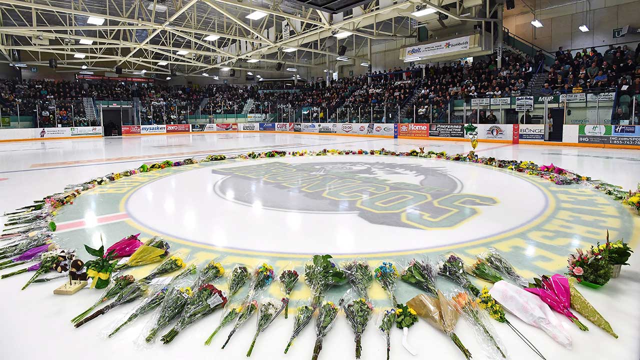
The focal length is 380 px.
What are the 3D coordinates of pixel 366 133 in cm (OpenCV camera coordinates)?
(374, -374, 3031)

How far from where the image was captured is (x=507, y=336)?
9.63 ft

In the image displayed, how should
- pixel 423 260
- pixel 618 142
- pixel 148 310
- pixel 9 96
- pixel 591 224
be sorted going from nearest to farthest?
pixel 148 310 → pixel 423 260 → pixel 591 224 → pixel 618 142 → pixel 9 96

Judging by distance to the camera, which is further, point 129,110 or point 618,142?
point 129,110

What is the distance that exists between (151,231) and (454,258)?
428 centimetres

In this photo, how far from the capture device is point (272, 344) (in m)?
2.90

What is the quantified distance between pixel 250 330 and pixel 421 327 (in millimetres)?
1407

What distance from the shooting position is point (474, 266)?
13.4ft

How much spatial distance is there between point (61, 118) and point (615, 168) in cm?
3916

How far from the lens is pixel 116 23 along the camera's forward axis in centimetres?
2900

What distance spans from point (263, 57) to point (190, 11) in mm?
17755

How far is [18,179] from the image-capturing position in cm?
1071

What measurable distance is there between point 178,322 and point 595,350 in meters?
3.18

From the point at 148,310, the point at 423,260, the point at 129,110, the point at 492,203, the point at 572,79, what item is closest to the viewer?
the point at 148,310

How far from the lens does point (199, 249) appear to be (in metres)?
4.88

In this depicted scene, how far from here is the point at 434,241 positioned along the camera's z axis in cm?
503

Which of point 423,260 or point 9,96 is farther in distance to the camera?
point 9,96

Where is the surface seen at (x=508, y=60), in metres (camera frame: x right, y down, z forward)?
(14.24, -9.06, 28.66)

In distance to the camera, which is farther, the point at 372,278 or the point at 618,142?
the point at 618,142

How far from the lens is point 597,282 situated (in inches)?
143

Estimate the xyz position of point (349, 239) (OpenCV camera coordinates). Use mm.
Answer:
(401, 812, 5191)

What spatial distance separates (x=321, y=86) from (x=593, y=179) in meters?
35.8

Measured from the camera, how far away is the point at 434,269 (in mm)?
3992
